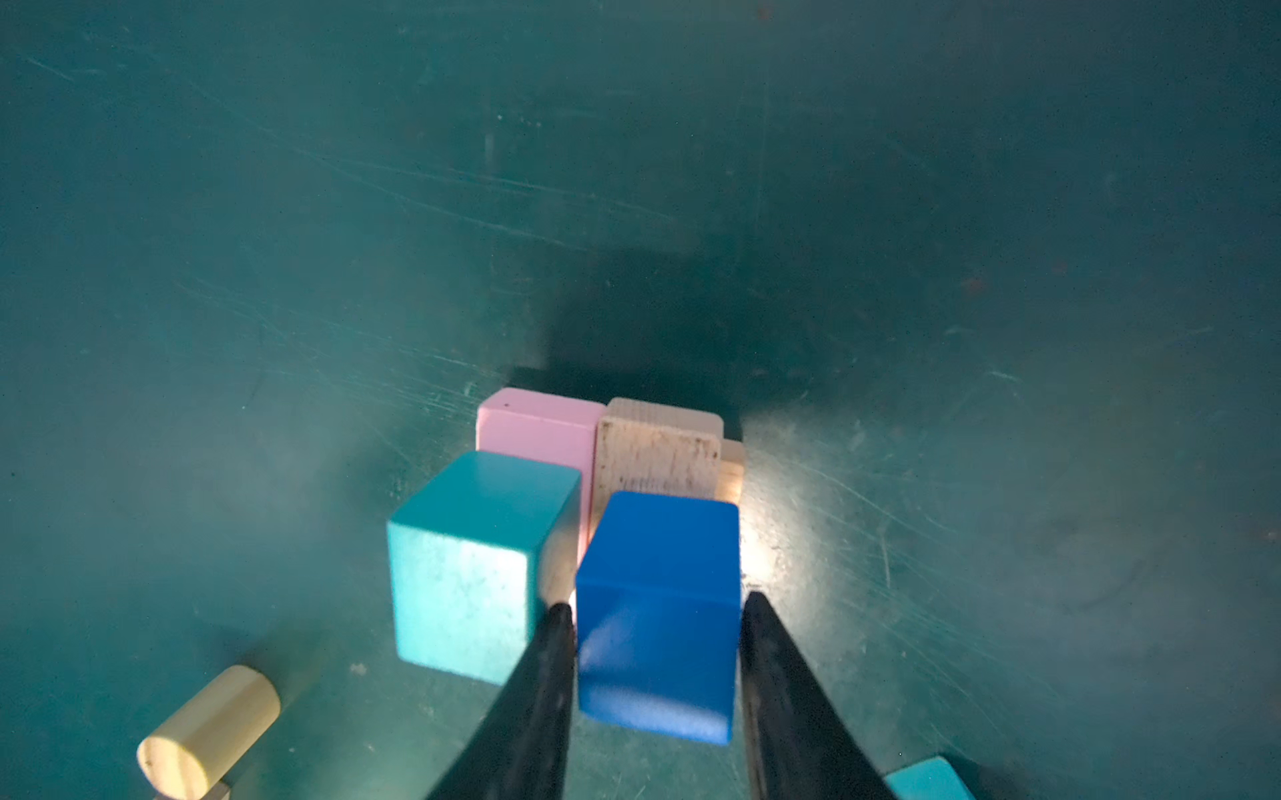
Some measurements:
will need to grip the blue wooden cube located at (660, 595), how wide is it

A gripper closing on the blue wooden cube located at (660, 595) needs an opening of about 2.7 centimetres.

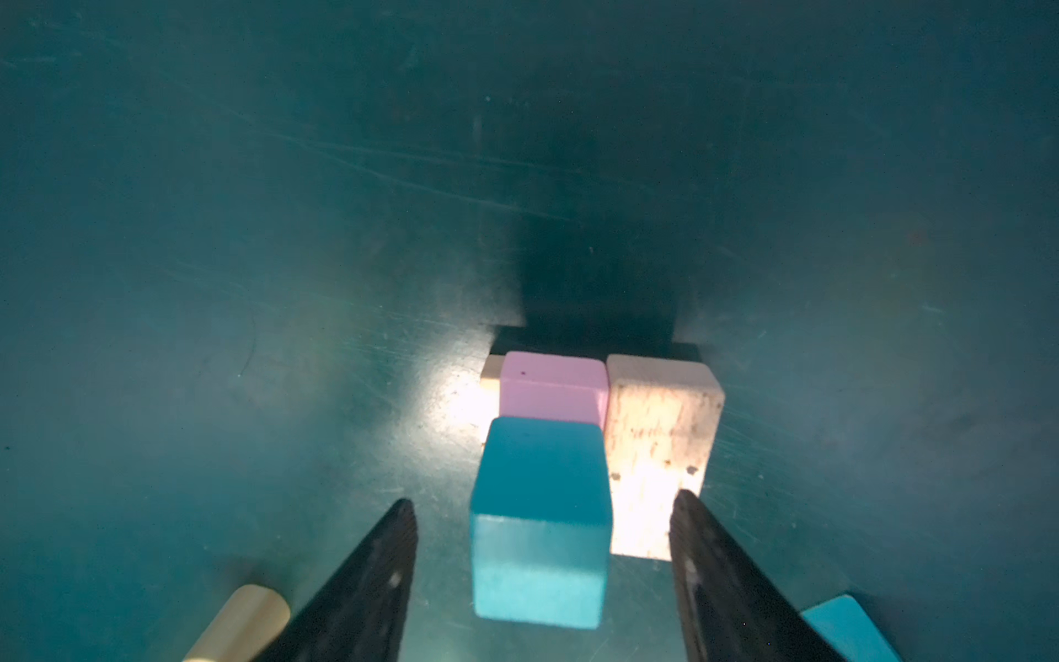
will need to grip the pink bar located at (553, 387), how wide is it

A gripper closing on the pink bar located at (553, 387) needs an opening of about 1.7 centimetres.

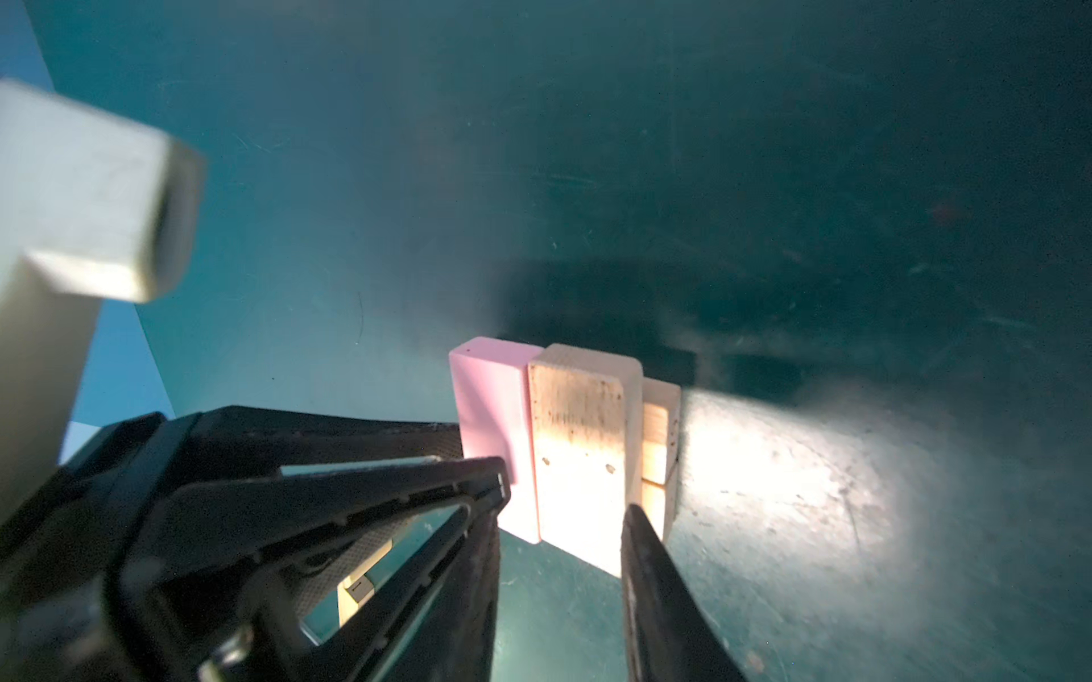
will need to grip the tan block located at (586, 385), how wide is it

A gripper closing on the tan block located at (586, 385) needs an opening of about 3.0 centimetres.

